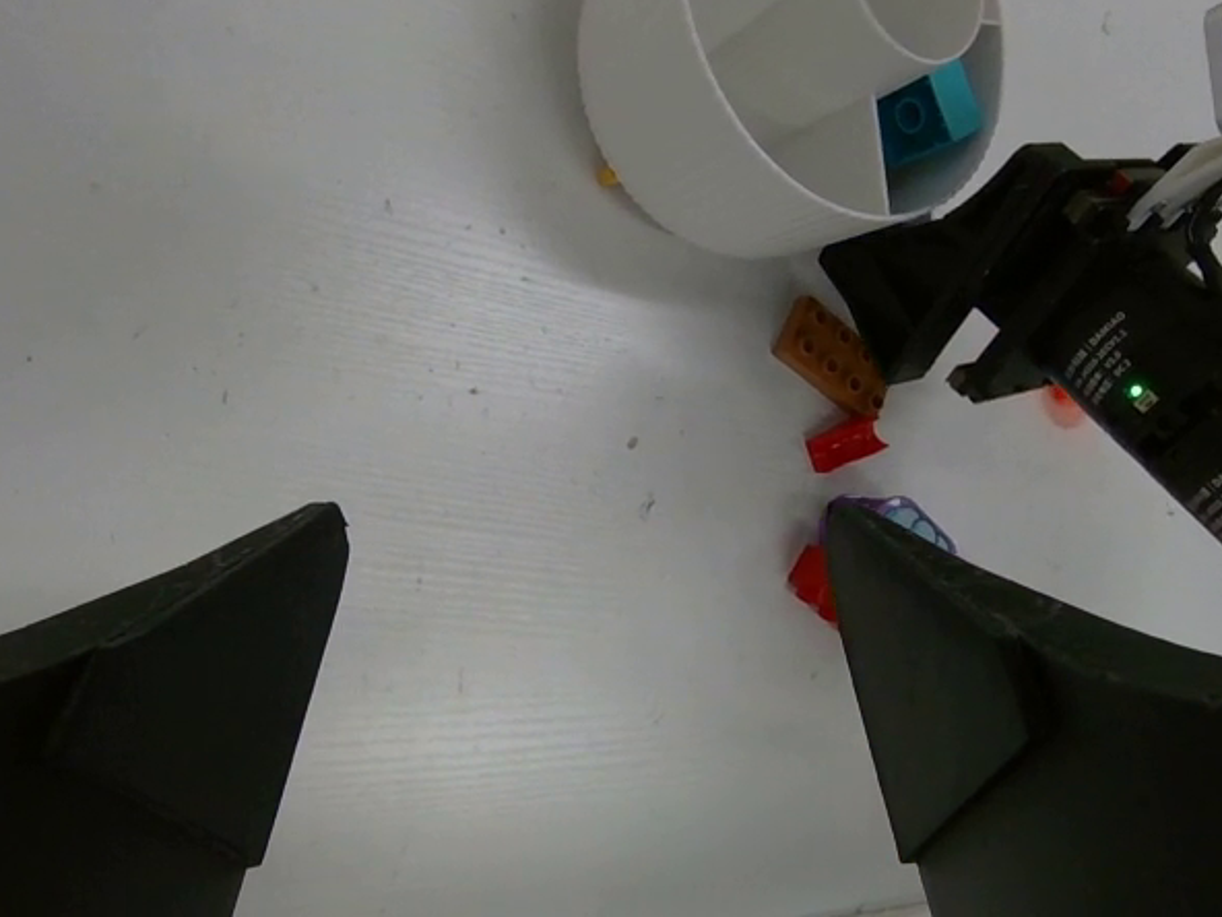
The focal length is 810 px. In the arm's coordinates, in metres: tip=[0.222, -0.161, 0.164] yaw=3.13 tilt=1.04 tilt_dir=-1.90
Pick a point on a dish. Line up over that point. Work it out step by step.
Dish: at (709, 153)
Spot straight below the gripper: (386, 508)
Gap right in the picture ≈ 0.084 m
Gap up in the picture ≈ 0.114 m
Picture right, in the arm's axes = (cos(yaw), sin(yaw)) = (cos(3.13), sin(3.13)) = (-1.000, 0.012)
Picture up, in the arm's axes = (-sin(yaw), cos(yaw)) = (-0.012, -1.000)
Move = gap right * picture right + gap up * picture up = 0.084 * (-1.000, 0.012) + 0.114 * (-0.012, -1.000) = (-0.085, -0.113) m
Target = tip + move = (0.222, -0.161) + (-0.085, -0.113) = (0.137, -0.274) m
Distance to move = sqrt((-0.085)^2 + (-0.113)^2) = 0.141 m
Lined up already (within 0.02 m)? 0.141 >= 0.02, so no
